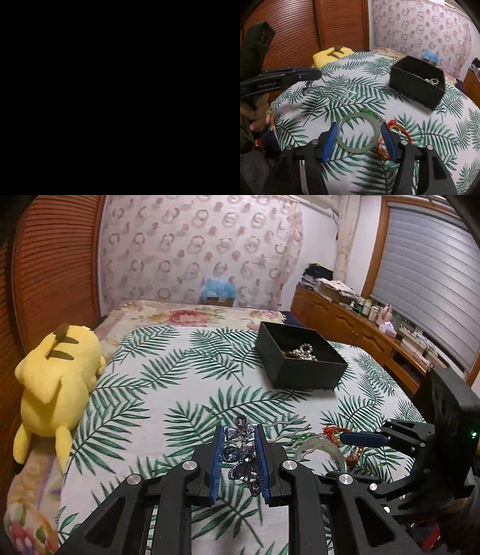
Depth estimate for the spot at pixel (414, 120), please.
about 6 inches
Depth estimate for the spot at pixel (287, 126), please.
about 6 inches
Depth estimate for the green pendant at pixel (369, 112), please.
about 7 inches
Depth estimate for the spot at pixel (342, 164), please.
about 4 inches
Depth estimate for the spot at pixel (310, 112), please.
about 7 inches
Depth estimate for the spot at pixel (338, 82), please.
about 10 inches
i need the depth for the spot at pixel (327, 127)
about 6 inches
